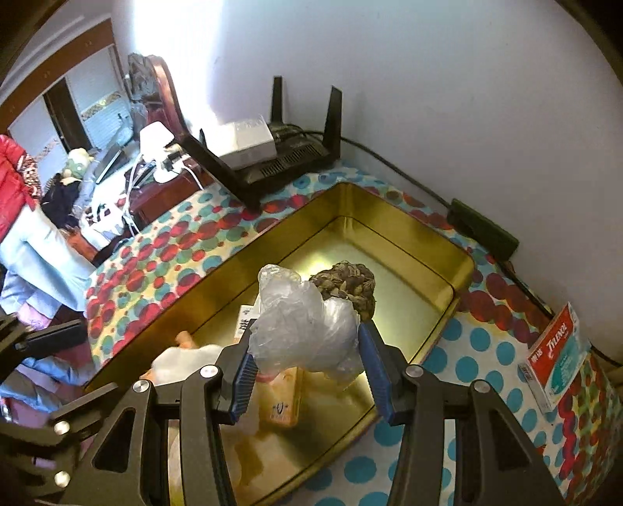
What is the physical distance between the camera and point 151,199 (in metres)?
0.729

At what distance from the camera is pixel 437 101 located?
18.3cm

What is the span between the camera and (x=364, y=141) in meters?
0.300

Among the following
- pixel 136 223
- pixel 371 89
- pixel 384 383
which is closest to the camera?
pixel 384 383

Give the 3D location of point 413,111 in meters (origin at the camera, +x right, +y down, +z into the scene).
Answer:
(0.117, -0.175, 0.215)

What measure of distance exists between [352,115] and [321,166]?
0.089 meters

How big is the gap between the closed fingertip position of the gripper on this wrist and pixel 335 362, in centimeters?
2.3

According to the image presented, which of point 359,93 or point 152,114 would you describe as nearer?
point 359,93

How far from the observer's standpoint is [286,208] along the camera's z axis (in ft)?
0.943

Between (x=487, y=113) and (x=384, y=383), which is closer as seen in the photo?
(x=384, y=383)

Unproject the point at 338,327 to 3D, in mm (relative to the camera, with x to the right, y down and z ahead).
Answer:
(14, 31, 114)

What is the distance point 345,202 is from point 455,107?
16.3cm

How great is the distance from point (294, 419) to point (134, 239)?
0.326 metres

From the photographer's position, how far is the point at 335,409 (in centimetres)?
15.5

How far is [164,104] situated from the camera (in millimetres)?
750

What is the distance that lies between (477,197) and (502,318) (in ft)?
0.450

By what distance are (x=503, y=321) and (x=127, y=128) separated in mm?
2639

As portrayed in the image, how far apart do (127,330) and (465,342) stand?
345 mm

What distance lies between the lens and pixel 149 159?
816mm

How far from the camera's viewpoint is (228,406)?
63 millimetres

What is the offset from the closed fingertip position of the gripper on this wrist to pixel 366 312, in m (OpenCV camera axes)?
(0.037, -0.004, 0.028)

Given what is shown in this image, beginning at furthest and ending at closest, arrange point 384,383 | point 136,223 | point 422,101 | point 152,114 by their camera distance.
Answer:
point 152,114
point 136,223
point 422,101
point 384,383

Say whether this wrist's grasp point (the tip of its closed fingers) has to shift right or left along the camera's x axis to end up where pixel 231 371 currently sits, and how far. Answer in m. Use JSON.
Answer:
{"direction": "left", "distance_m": 0.030}

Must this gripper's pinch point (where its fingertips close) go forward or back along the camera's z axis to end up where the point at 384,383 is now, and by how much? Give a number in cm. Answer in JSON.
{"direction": "back", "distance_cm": 5.7}

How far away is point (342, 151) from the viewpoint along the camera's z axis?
0.335 metres

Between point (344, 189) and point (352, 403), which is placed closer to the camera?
point (352, 403)

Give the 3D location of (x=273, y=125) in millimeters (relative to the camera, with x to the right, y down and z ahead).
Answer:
(-58, -215, 323)
